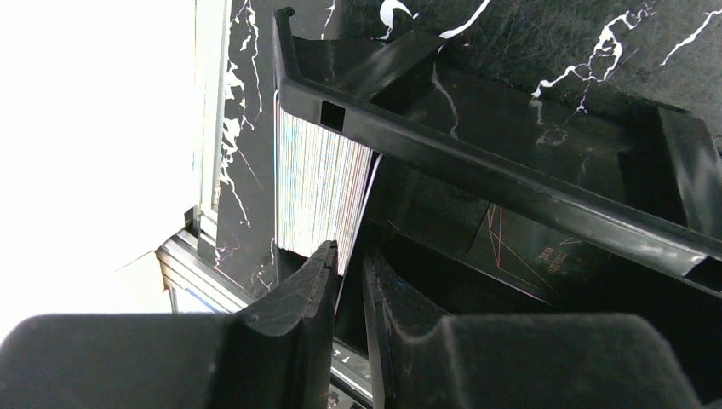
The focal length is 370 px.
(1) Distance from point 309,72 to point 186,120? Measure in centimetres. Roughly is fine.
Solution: 26
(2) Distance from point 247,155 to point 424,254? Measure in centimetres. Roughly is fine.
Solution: 13
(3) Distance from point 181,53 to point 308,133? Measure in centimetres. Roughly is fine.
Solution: 20
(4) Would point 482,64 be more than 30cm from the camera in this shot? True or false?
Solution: false
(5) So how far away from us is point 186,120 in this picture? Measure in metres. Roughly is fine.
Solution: 0.33
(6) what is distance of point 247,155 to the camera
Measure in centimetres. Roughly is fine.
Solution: 25
